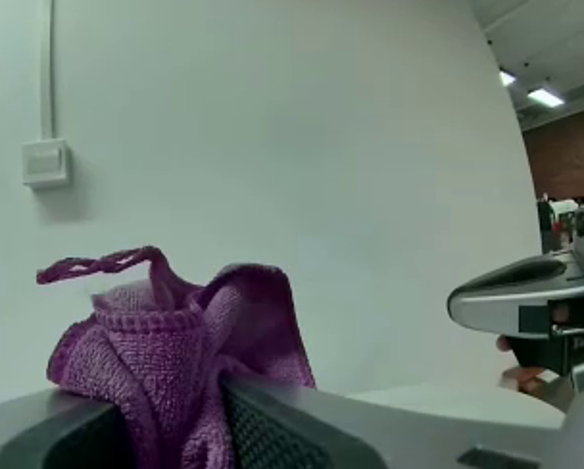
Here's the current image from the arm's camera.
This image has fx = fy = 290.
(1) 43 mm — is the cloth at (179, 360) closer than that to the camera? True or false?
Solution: false
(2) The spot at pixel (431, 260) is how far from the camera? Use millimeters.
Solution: approximately 909 mm
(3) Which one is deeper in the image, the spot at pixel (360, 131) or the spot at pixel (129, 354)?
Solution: the spot at pixel (360, 131)
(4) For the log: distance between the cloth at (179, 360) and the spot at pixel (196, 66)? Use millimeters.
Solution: approximately 674 mm
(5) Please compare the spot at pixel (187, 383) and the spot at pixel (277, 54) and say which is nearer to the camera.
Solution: the spot at pixel (187, 383)
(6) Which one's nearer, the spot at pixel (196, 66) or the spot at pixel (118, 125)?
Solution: the spot at pixel (118, 125)
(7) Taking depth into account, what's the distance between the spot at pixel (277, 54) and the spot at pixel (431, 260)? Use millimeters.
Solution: approximately 718 mm
